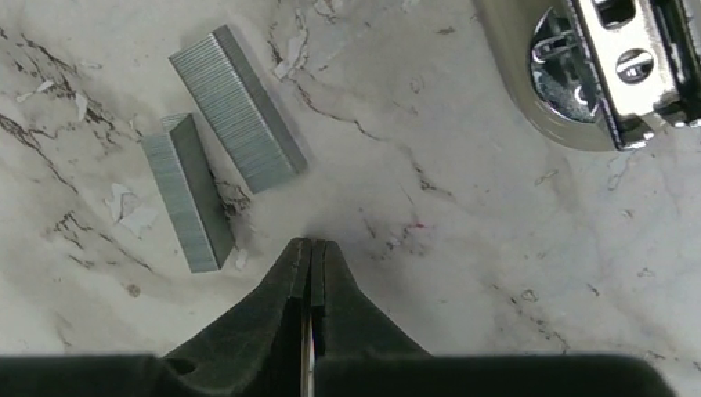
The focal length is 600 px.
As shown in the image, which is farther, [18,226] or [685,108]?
[18,226]

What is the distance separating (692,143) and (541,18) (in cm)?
4.7

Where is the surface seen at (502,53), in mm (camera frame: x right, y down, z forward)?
(30, -29, 119)

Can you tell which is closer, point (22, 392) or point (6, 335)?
point (22, 392)

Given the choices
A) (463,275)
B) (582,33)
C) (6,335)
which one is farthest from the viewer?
(6,335)

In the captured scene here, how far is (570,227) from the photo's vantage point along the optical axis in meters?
0.14

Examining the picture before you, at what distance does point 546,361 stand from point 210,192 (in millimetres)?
119

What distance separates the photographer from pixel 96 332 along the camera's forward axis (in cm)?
17.7

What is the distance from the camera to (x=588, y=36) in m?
0.09

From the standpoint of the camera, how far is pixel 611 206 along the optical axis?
0.447 ft

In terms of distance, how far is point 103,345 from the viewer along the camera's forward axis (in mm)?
178

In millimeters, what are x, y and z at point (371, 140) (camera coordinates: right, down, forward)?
(5, -13, 137)

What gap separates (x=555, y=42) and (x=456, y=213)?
47 mm

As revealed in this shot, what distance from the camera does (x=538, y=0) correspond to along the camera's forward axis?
10.7 cm

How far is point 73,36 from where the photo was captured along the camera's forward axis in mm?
135

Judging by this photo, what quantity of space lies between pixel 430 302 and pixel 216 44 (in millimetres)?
82

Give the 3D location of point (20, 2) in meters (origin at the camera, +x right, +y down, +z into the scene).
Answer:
(-0.076, -0.045, 0.133)

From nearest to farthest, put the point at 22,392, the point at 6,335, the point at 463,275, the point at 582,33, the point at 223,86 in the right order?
the point at 22,392
the point at 582,33
the point at 223,86
the point at 463,275
the point at 6,335

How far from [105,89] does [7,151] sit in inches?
1.41

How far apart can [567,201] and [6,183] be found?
0.14 metres

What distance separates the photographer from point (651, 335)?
0.493 ft

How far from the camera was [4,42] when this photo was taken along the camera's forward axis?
13.8 centimetres

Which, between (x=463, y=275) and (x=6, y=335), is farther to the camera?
(x=6, y=335)
